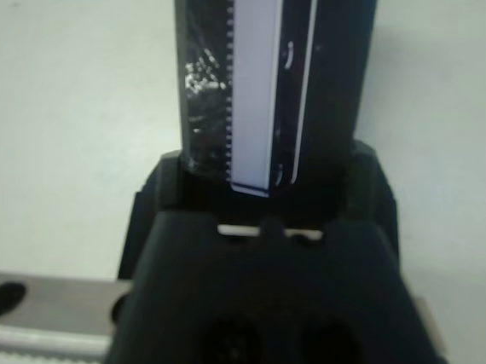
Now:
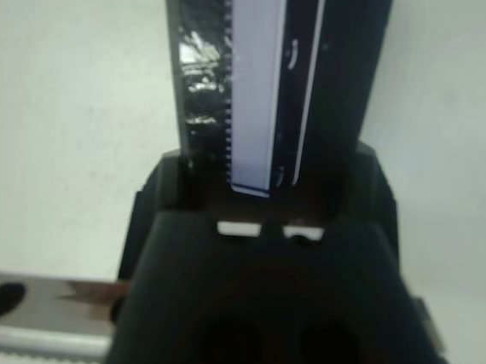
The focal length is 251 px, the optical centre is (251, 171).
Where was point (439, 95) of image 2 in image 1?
[440, 79]
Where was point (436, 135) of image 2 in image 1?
[445, 114]
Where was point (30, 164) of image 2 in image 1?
[78, 161]
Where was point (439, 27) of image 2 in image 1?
[427, 24]
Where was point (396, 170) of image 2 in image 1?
[409, 149]
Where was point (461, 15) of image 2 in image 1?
[447, 12]
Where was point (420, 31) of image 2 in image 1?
[410, 29]
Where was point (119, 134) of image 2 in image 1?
[152, 132]
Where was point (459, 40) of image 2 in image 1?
[449, 32]
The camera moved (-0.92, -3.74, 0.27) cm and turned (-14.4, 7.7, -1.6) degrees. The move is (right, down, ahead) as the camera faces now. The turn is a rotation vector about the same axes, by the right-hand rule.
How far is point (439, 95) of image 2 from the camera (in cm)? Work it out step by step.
Match in image 1: (440, 79)
Lens distortion: small
Without the rotation = (440, 79) rotated by (14.4, -7.7, 1.6) degrees = (415, 17)
Disparity in y = 17 - 95 = -78 px
Pixels from centre = 17 - 171 = -154 px
Depth = (focal length * move down - pixels from centre * move ahead) / disparity = (251 * (-3.74) - (-154) * 0.27) / (-78) = (-938.74 - (-41.58)) / (-78) = -897.16 / (-78) = 11.5 cm
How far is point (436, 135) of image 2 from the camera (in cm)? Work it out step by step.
Match in image 1: (445, 114)
Lens distortion: small
Without the rotation = (445, 114) rotated by (14.4, -7.7, 1.6) degrees = (412, 56)
Disparity in y = 56 - 135 = -79 px
Pixels from centre = 56 - 171 = -115 px
Depth = (focal length * move down - pixels from centre * move ahead) / disparity = (251 * (-3.74) - (-115) * 0.27) / (-79) = (-938.74 - (-31.05)) / (-79) = -907.69 / (-79) = 11.5 cm
